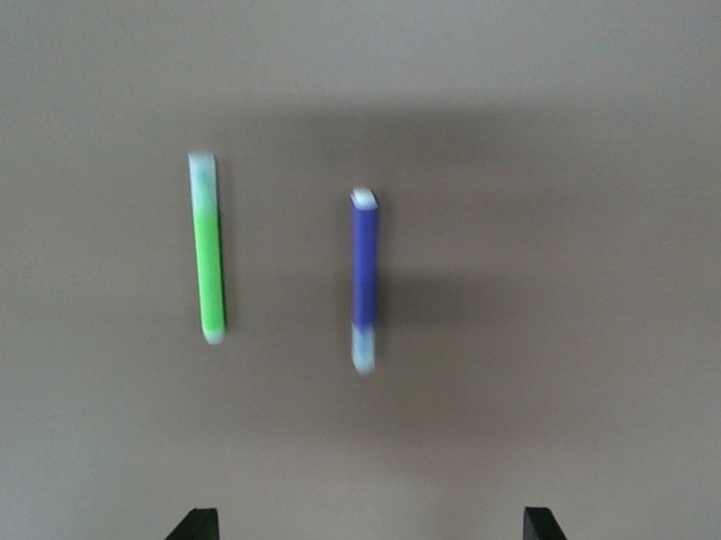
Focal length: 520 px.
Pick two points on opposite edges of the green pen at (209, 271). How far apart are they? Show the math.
Actual size: about 14.2 cm
Edges: (200, 151), (215, 344)
Size in pixels = sqrt((215 - 200)^2 + (344 - 151)^2) = 194 px
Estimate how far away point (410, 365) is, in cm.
39.6
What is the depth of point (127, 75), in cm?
30.4
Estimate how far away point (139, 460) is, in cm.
46.0
